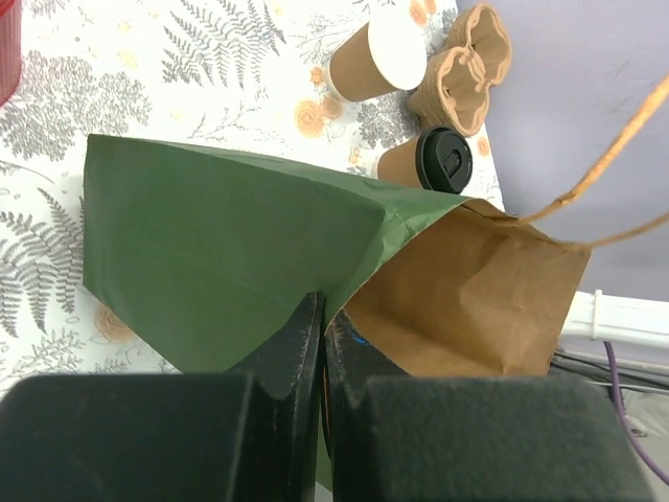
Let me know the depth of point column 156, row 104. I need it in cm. Roughly 37.1cm.
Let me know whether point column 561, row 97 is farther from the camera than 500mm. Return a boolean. true
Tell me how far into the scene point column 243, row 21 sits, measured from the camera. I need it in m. Approximately 0.427m.
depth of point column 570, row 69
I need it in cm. I'd say 61.7cm.
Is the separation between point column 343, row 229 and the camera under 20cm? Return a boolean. true
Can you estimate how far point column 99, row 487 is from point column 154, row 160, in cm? Straight line: 21.3cm.
